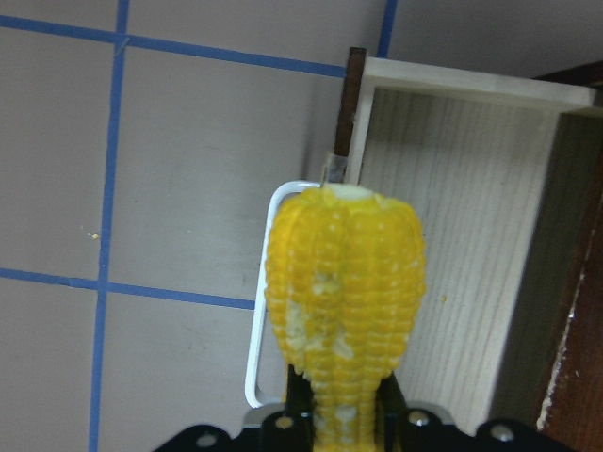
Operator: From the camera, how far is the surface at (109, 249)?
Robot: 17.4 inches.
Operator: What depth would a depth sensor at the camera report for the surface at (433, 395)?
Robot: 13.1 inches.
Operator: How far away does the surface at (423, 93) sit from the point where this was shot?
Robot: 11.5 inches.
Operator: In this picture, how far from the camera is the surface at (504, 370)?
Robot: 13.0 inches.
